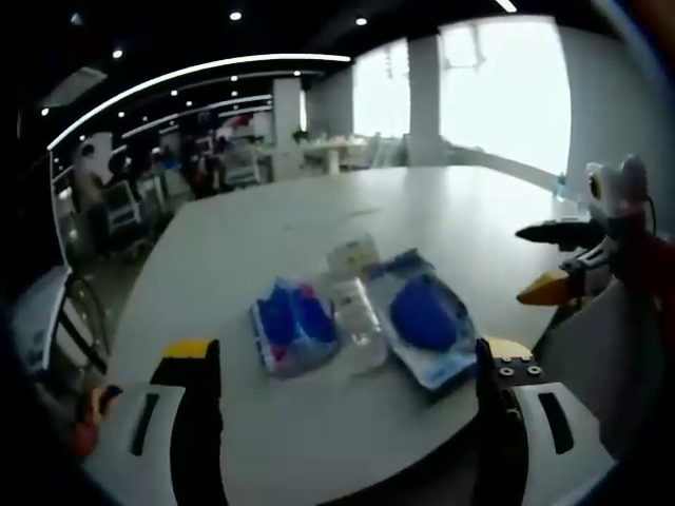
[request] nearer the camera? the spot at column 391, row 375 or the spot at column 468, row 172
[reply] the spot at column 391, row 375
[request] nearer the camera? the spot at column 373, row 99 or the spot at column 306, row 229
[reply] the spot at column 306, row 229
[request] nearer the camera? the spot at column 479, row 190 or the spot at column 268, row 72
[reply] the spot at column 479, row 190
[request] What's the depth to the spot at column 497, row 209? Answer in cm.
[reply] 72.9cm
